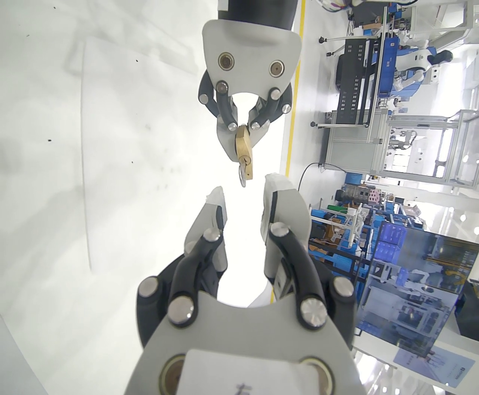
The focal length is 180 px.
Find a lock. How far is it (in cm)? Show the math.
Pixel: (244, 149)
Endpoints: (240, 125), (248, 179)
Apparent size = √((248 − 240)² + (179 − 125)²) = 55 px
Actual size ≈ 4.9 cm
Depth = focal length × actual size ÷ apparent size = 180 × 4.9 ÷ 55 = 16.0 cm
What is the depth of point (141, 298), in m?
0.066
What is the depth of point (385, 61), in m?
2.110
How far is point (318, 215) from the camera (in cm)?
327.9
